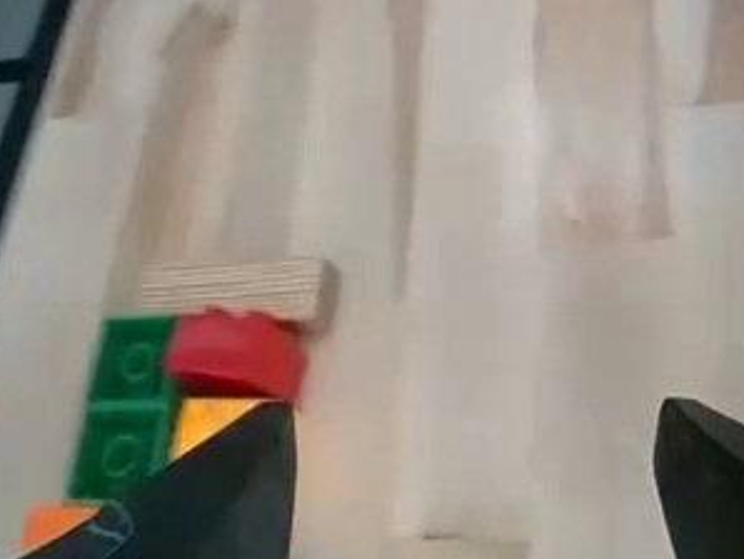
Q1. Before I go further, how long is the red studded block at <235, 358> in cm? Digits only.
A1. 4.3

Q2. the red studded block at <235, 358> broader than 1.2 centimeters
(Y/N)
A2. Y.

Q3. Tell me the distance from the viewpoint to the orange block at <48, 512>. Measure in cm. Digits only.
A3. 25.4

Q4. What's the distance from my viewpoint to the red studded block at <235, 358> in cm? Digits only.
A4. 25.0

